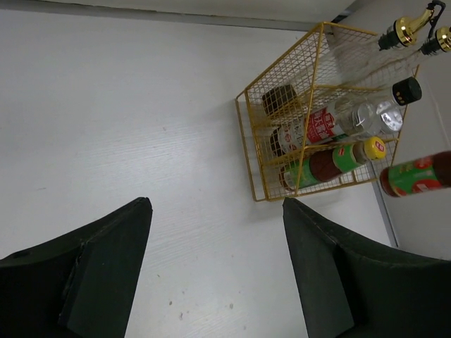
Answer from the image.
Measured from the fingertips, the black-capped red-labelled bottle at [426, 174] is 370mm away.
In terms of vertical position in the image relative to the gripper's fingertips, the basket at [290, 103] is further up.
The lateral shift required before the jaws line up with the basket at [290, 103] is 107mm to the right.
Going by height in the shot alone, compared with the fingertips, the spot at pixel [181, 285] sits lower.
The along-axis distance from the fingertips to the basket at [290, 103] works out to 278mm.
